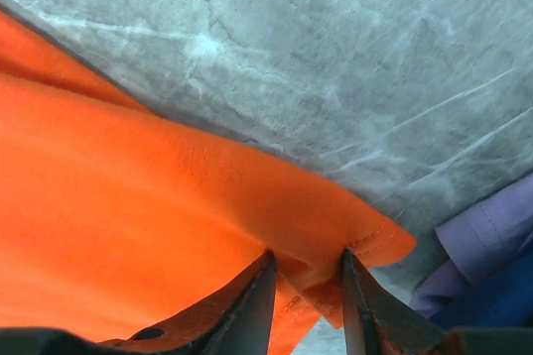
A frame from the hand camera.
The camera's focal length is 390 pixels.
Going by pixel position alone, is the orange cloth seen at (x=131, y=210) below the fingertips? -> no
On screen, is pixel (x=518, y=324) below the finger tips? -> yes
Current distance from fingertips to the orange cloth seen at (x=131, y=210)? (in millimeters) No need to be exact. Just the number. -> 64
